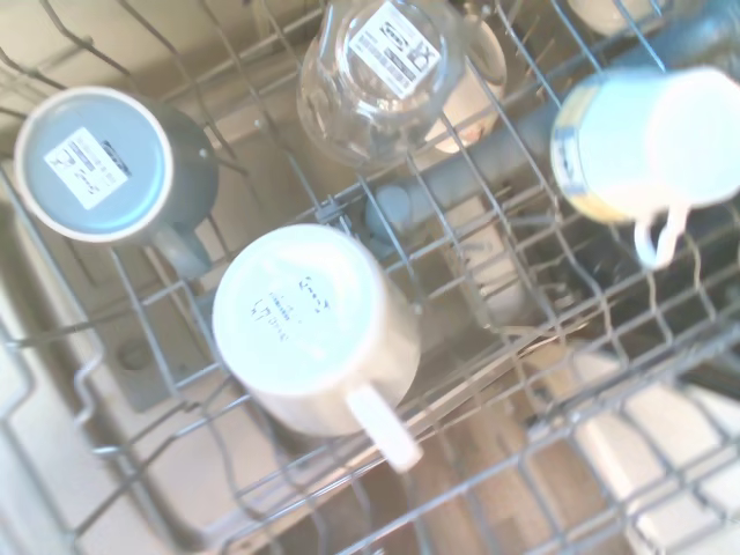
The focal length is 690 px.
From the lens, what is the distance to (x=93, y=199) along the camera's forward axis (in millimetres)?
345

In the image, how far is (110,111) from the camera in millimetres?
342

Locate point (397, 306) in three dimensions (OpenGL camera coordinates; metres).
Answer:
(0.009, -0.013, -0.351)

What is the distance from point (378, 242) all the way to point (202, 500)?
331 mm

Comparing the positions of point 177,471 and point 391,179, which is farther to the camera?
point 177,471

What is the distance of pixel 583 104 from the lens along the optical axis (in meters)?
0.367

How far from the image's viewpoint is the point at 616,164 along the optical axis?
0.340m

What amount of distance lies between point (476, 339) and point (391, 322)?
346 millimetres

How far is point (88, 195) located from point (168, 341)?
1.005 ft

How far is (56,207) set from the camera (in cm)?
34.4

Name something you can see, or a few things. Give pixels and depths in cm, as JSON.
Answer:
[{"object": "narrow white cup", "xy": [652, 146], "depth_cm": 32.0}]

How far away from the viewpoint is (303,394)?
1.054 ft

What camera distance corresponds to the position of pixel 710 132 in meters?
0.322

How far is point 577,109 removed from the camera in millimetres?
371

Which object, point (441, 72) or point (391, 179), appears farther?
point (391, 179)

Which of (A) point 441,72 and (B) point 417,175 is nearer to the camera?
(A) point 441,72

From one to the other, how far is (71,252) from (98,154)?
30.2 cm

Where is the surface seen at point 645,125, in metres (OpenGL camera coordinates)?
(0.121, 0.071, -0.317)
